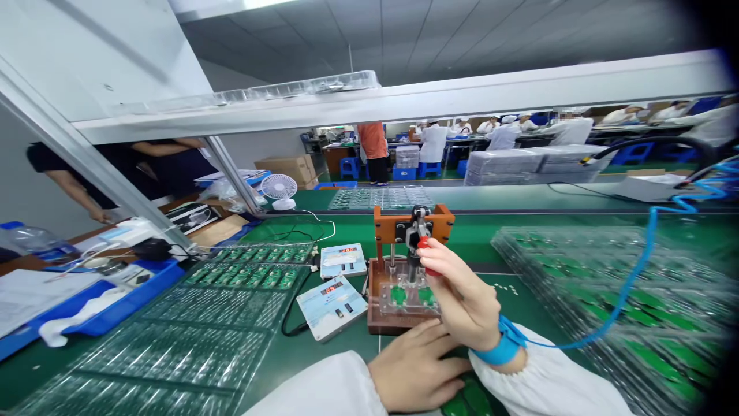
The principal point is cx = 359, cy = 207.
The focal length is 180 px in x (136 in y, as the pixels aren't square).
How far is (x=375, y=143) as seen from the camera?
2.566m

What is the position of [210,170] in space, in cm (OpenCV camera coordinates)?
(-122.3, -40.8, 148.4)

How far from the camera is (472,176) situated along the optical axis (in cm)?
217.4

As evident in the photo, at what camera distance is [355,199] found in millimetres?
961

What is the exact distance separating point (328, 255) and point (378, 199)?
0.527 meters

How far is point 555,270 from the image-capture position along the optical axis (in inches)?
15.18

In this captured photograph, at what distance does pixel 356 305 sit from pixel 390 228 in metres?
0.240

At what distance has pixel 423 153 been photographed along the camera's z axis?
334.3 cm

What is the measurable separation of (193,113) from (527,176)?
276.5cm

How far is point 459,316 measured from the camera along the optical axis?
0.177 metres

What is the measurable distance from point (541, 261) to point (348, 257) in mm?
454

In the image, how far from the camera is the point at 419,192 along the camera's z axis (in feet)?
3.253

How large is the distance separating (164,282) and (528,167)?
9.382 feet

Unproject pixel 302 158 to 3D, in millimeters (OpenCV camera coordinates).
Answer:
(-704, -823, 2265)

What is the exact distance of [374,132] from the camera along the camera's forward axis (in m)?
2.419

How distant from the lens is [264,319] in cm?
38.0

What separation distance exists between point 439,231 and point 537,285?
318 mm

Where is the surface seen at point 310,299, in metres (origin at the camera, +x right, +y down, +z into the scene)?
(-0.106, 0.264, 0.392)
